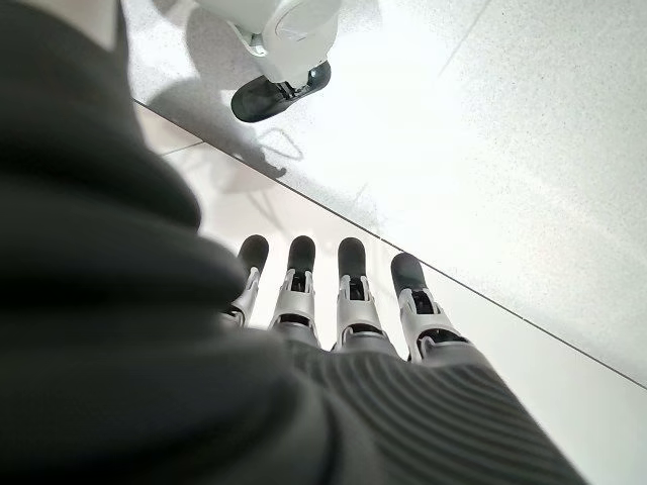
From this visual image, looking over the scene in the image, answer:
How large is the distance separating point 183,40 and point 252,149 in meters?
0.22

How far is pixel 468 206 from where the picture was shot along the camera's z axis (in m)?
0.66

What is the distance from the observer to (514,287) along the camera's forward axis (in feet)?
2.38

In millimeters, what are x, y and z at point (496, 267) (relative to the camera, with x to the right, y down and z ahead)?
(471, 52, 708)

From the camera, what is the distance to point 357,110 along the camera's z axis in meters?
0.59

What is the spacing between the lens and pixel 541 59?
538 millimetres

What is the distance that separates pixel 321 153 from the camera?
24.73 inches

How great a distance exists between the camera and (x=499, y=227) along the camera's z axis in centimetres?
67.1

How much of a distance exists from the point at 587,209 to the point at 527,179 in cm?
16.0

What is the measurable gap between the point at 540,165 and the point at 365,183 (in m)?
0.36

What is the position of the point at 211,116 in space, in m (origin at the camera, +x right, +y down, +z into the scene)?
(-0.169, -0.254, 0.592)

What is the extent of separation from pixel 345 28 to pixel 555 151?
484mm

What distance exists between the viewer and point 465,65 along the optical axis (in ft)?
1.81

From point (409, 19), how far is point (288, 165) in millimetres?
334

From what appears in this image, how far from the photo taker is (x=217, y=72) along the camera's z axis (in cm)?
55.7

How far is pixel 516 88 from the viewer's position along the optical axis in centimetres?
56.2

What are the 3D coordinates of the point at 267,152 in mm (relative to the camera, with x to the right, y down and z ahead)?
(-64, -197, 632)

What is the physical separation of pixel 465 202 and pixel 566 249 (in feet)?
0.88
